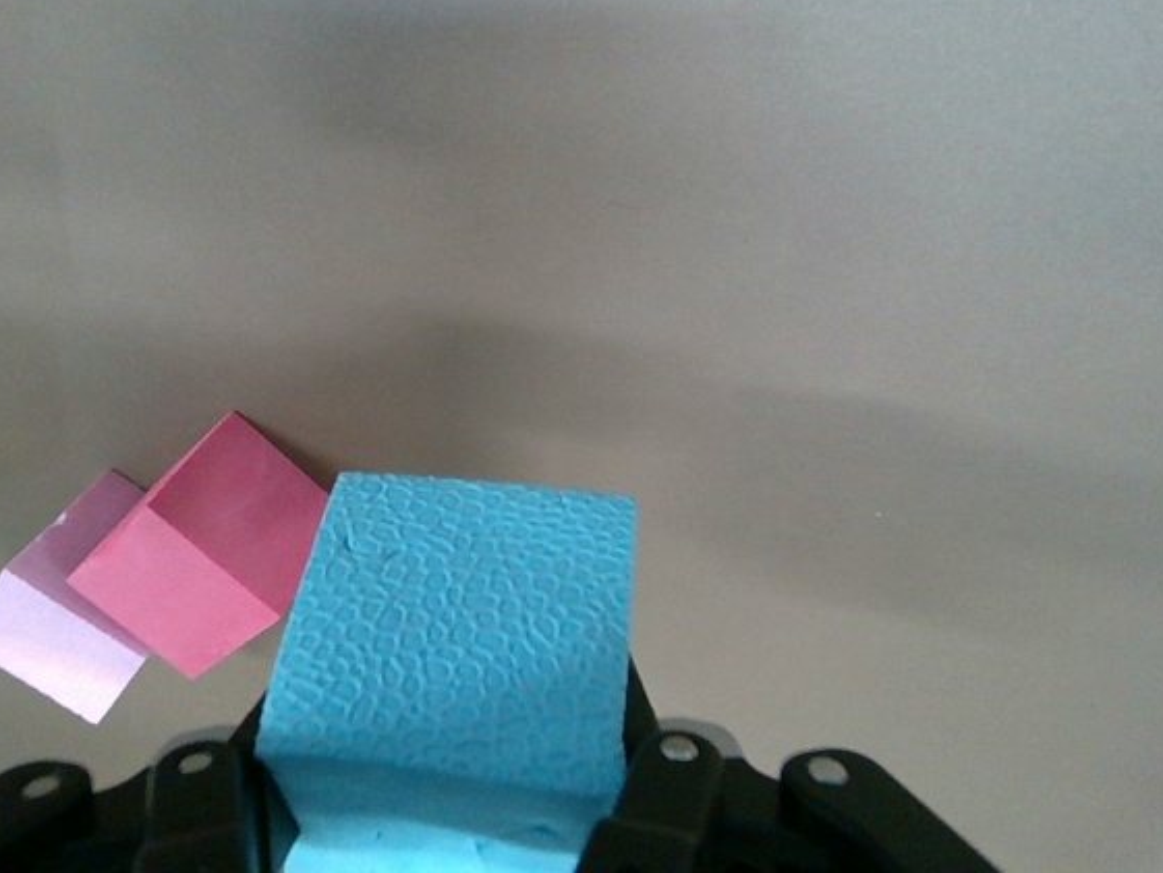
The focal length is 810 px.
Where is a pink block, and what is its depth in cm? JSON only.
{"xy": [200, 571], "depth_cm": 26.7}
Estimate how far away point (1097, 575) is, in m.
0.26
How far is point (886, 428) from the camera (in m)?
0.25
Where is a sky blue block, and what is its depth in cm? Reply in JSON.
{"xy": [442, 718], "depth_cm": 11.8}
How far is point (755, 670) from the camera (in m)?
0.32
